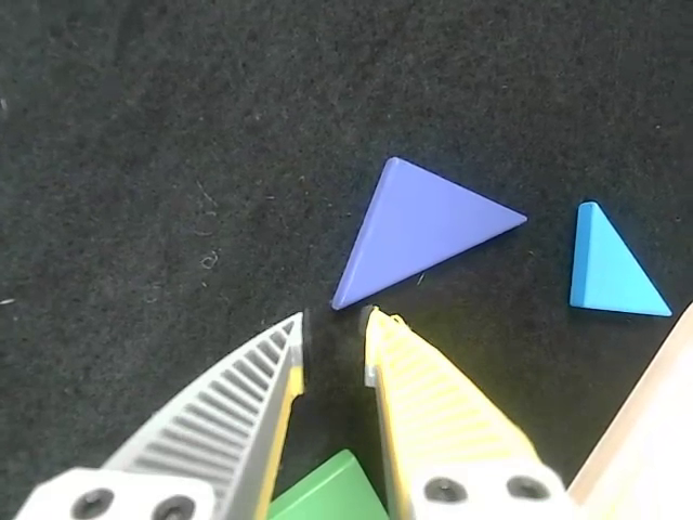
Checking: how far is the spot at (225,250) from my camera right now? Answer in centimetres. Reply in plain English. From the viewpoint of this photo, the spot at (225,250) is 14.4cm away.
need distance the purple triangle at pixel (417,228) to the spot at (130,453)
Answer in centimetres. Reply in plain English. The distance of the purple triangle at pixel (417,228) from the spot at (130,453) is about 9.7cm.
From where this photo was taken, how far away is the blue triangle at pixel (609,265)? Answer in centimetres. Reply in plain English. The camera sees the blue triangle at pixel (609,265) at a depth of 15.9cm.
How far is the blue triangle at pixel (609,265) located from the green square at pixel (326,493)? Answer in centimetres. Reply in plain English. Between the blue triangle at pixel (609,265) and the green square at pixel (326,493), the distance is 11.2cm.
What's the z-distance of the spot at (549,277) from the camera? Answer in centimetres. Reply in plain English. From the lens, the spot at (549,277) is about 16.4cm away.
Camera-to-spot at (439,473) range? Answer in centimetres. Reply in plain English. By my estimate, the spot at (439,473) is 7.7cm from the camera.
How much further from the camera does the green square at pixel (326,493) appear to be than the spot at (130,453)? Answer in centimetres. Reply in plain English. Seen from the camera, the green square at pixel (326,493) lies further off than the spot at (130,453) by about 5.8cm.
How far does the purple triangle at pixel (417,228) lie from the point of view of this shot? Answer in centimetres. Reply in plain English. From the viewpoint of this photo, the purple triangle at pixel (417,228) is 14.7cm away.
